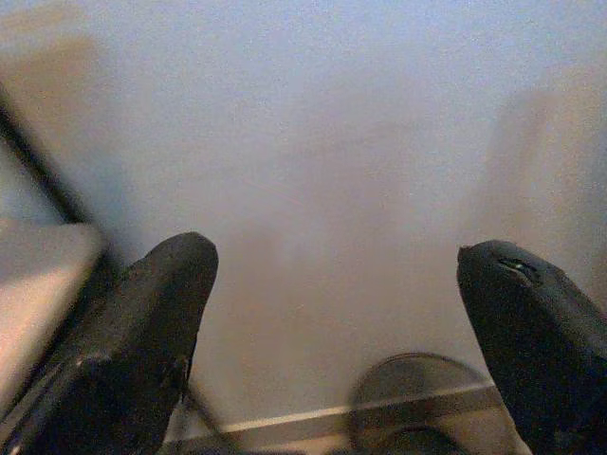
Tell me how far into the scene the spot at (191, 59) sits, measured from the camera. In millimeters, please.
386
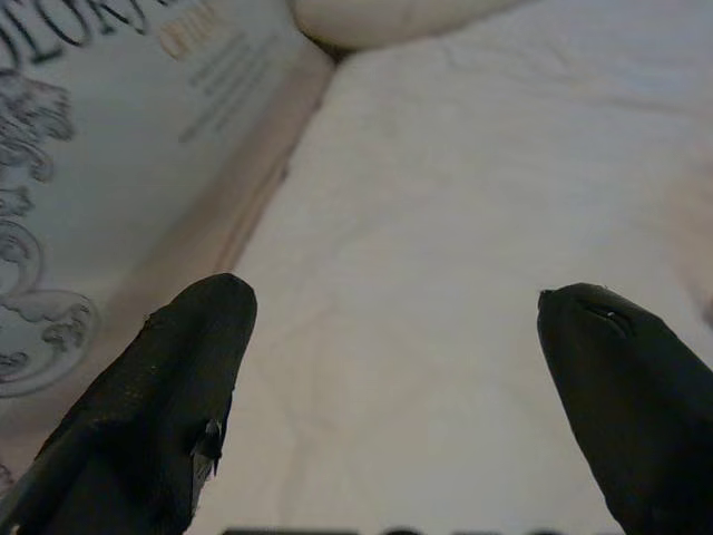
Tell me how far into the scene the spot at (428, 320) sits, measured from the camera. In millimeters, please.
384
